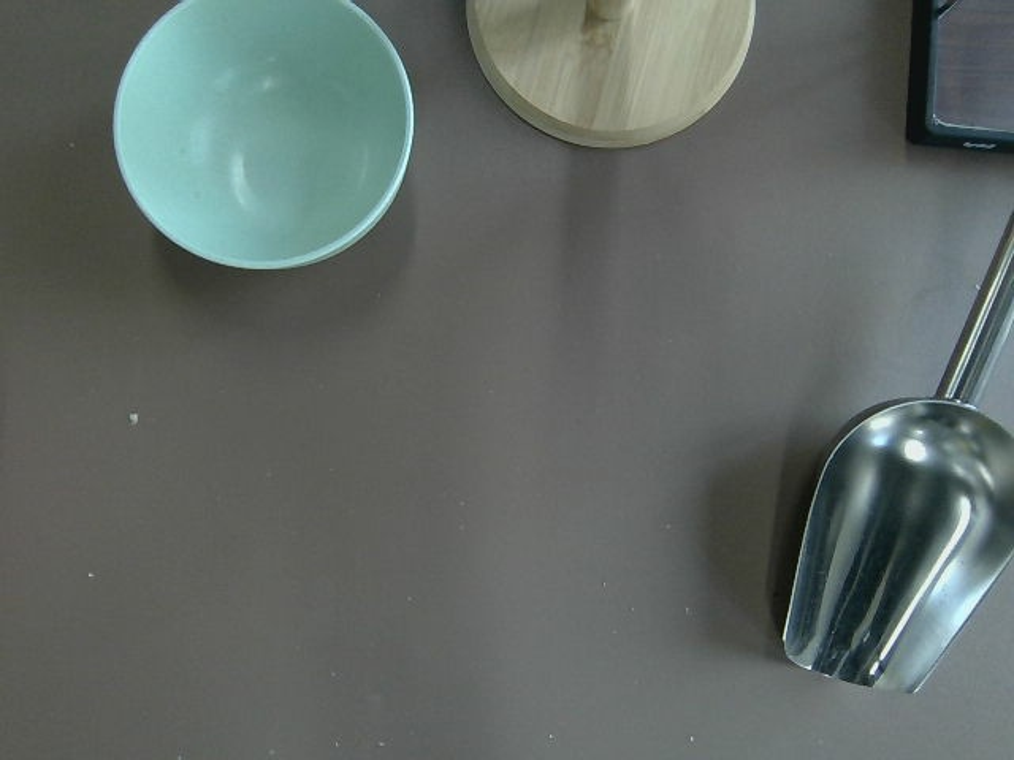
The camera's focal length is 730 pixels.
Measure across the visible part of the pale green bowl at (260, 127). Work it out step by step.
Real span ≈ 13.4 cm
Edges: (113, 134), (412, 134)
Apparent span = 412 - 113 = 299 px
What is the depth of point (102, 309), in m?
0.381
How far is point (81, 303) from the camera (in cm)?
38.1
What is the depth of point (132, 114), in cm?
33.2
